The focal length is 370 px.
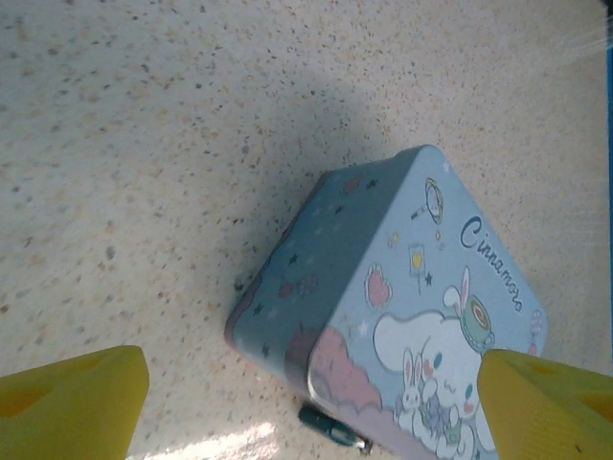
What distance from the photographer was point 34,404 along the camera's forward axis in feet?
0.207

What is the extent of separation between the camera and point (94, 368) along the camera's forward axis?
7.6cm

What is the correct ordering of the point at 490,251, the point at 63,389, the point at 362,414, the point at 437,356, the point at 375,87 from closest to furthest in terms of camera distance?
the point at 63,389, the point at 362,414, the point at 437,356, the point at 490,251, the point at 375,87

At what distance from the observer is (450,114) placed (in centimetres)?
32.3

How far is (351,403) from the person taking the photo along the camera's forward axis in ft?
0.472

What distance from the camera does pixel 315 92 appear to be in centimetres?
23.3

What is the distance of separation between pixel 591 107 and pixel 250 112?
0.580 metres

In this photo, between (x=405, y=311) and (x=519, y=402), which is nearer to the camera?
(x=519, y=402)

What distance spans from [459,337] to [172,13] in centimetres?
21.5

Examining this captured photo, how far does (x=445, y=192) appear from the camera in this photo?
18.4cm

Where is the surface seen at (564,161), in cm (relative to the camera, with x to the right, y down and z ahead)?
(33.6, -8.8, 48.0)

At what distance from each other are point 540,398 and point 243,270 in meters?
0.153

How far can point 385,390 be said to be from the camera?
6.10 inches

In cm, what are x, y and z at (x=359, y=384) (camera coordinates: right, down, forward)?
(2.1, 6.1, 14.7)

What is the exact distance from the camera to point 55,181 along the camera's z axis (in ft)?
0.493

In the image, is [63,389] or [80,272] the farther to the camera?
[80,272]

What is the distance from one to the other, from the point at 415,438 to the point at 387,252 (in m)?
0.086

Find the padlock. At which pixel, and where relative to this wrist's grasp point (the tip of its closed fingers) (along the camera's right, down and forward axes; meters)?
[334, 428], offset (0.014, 0.076, 0.111)
